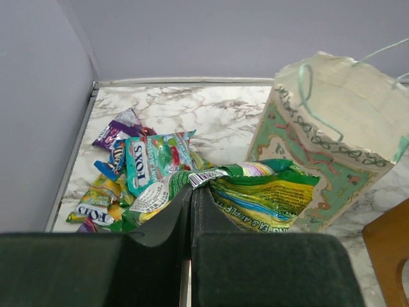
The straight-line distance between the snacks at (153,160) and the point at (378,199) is 49.5cm.
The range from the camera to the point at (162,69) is 75.3cm.
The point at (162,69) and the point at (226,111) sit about 24.3cm from each other.
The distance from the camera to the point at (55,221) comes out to 52.6cm.
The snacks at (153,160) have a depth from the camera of 51.8cm.
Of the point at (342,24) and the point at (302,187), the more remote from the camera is the point at (342,24).
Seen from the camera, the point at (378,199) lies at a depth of 54.5cm.
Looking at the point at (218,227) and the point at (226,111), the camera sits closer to the point at (218,227).
